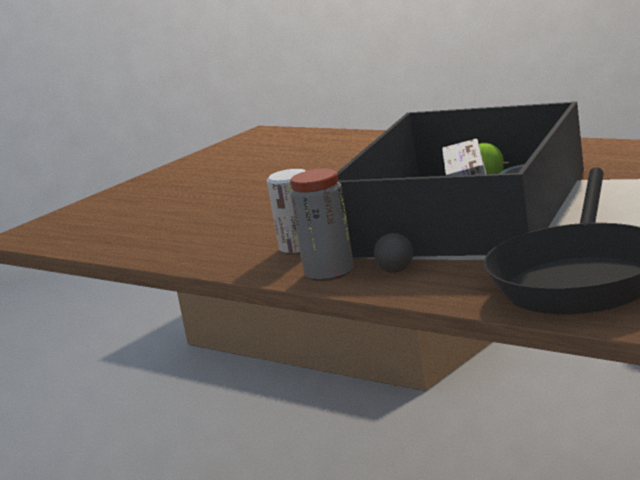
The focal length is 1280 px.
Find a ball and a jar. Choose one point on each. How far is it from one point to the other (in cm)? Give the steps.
Ball: at (393, 252), depth ~ 181.4 cm
Jar: at (321, 224), depth ~ 182.6 cm
Offset in the image plane ~ 11.0 cm
Depth offset = 182.6 - 181.4 = 1.2 cm
Distance = sqrt(offset in the image plane**2 + depth offset**2) = sqrt(11.0**2 + 1.2**2) = 11.1 cm
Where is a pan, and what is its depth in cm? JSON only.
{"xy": [570, 263], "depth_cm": 175.3}
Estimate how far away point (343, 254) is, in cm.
185.1
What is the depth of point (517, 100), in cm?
464.1
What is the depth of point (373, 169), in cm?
207.1
